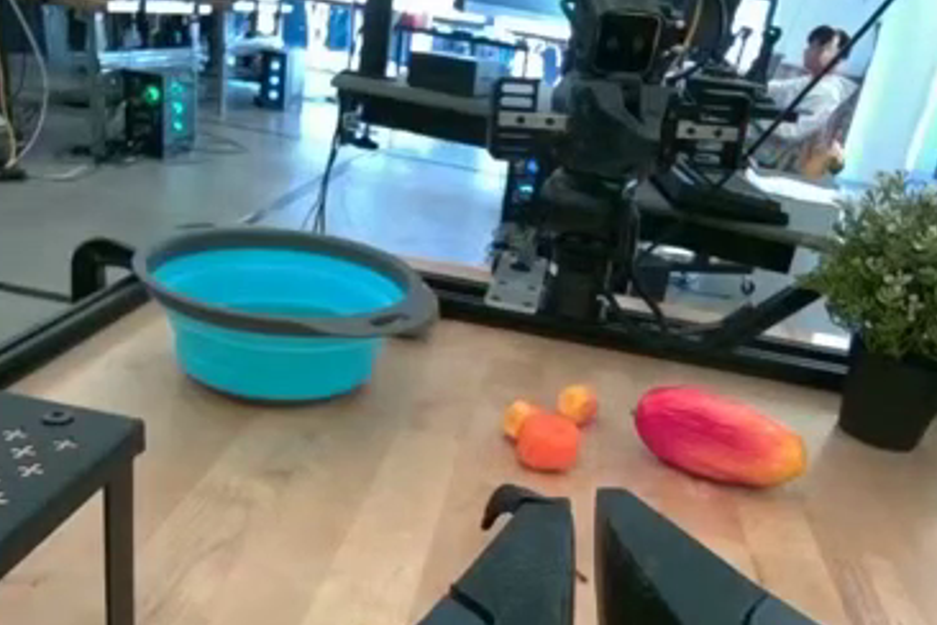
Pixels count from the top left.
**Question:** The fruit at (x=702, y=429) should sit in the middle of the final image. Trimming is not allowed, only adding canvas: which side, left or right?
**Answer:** right

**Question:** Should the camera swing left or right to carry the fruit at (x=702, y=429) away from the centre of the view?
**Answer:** left

